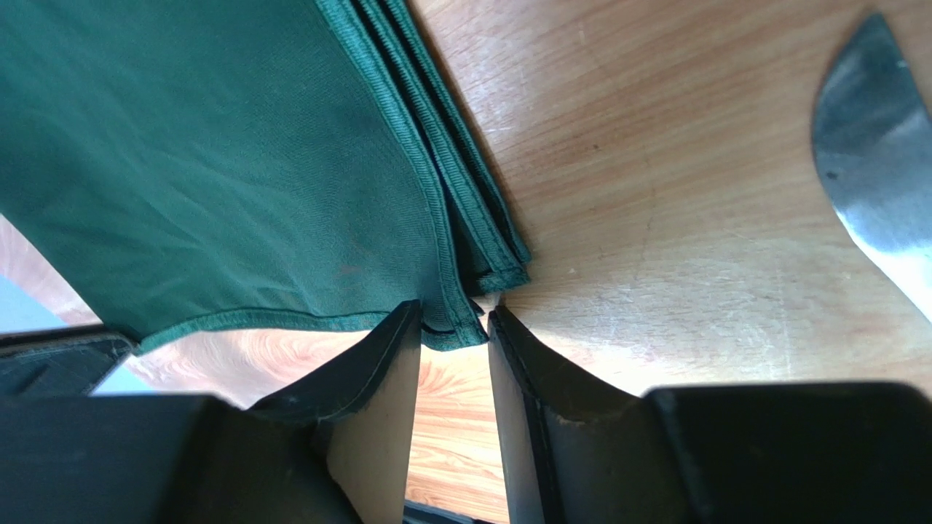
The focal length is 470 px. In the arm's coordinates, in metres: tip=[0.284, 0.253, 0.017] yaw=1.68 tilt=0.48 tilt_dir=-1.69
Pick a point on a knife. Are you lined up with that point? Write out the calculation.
Knife: pixel (871, 126)
Going straight down, the gripper lands at: (458, 314)
Error right in the picture: about 0.072 m
Error up in the picture: about 0.080 m
Picture right, in the arm's axes = (cos(yaw), sin(yaw)) = (cos(1.68), sin(1.68)) = (-0.109, 0.994)
Picture up, in the arm's axes = (-sin(yaw), cos(yaw)) = (-0.994, -0.109)
Move = error right * picture right + error up * picture up = 0.072 * (-0.109, 0.994) + 0.080 * (-0.994, -0.109) = (-0.087, 0.063) m
Target = tip + move = (0.284, 0.253) + (-0.087, 0.063) = (0.197, 0.316) m
Length of the move = sqrt((-0.087)^2 + 0.063^2) = 0.107 m
Lined up (within 0.02 m)? 0.107 >= 0.02, so no
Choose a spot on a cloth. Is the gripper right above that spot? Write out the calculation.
Cloth: pixel (247, 183)
Going straight down, the gripper lands at: (458, 314)
Error right in the picture: about -0.076 m
Error up in the picture: about 0.028 m
Picture right, in the arm's axes = (cos(yaw), sin(yaw)) = (cos(1.68), sin(1.68)) = (-0.109, 0.994)
Picture up, in the arm's axes = (-sin(yaw), cos(yaw)) = (-0.994, -0.109)
Move = error right * picture right + error up * picture up = -0.076 * (-0.109, 0.994) + 0.028 * (-0.994, -0.109) = (-0.020, -0.079) m
Target = tip + move = (0.284, 0.253) + (-0.020, -0.079) = (0.264, 0.174) m
Length of the move = sqrt((-0.020)^2 + (-0.079)^2) = 0.081 m
Lined up (within 0.02 m)? 0.081 >= 0.02, so no
